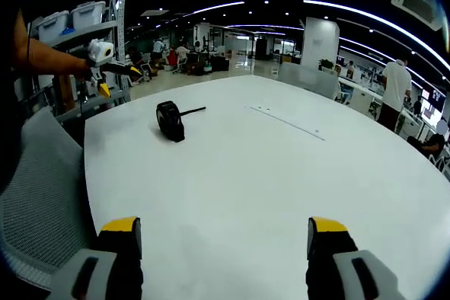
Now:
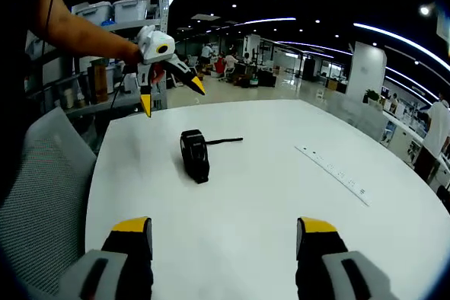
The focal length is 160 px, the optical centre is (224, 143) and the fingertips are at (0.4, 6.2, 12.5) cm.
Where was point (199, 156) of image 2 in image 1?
[175, 118]
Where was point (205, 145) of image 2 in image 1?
[177, 111]
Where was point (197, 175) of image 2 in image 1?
[175, 136]
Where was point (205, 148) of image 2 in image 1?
[178, 113]
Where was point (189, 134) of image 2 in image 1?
[164, 104]
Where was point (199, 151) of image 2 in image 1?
[174, 115]
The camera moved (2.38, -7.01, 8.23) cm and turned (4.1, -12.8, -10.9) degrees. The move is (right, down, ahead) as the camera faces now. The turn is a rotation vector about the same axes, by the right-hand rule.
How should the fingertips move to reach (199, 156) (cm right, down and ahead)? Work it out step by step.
Same point in image 1: (175, 118)
Lens distortion: small
Without the rotation = (175, 118) rotated by (-4.1, 12.8, 10.9) degrees = (216, 125)
Shift in y = 125 - 156 = -31 px
Pixels from centre = 125 - 143 = -18 px
Depth = (focal length · move down - pixels from centre · move ahead) / shift = (160 · (-7.01) - (-18) · 8.23) / (-31) = (-1121.6 - (-148.14)) / (-31) = -973.46 / (-31) = 31.4 cm
Right of the camera = (x - centre x) · depth / focal length = (199 - 224) · 31.4 / 160 = -4.9 cm
Down from the camera = (y - centre y) · depth / focal length = (156 - 143) · 31.4 / 160 = 2.6 cm
From the fingertips = (right, down, depth) - fingertips = (-4.9, 2.6, 31.4) - (0.4, 6.2, 12.5) = (-5.3, -3.6, 18.9) cm
Between the fingers? no
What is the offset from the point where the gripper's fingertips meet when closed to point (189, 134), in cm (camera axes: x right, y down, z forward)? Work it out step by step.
Same point in image 1: (164, 104)
Lens distortion: too large to triangulate
Depth by eye ≈ 31.7 cm
Right of the camera = (x - centre x) · depth / focal length = (189 - 224) · 31.7 / 160 = -6.9 cm
Down from the camera = (y - centre y) · depth / focal length = (134 - 143) · 31.7 / 160 = -1.8 cm
From the fingertips = (right, down, depth) - fingertips = (-6.9, -1.8, 31.7) - (0.4, 6.2, 12.5) = (-7.3, -8.0, 19.2) cm
Between the fingers? no
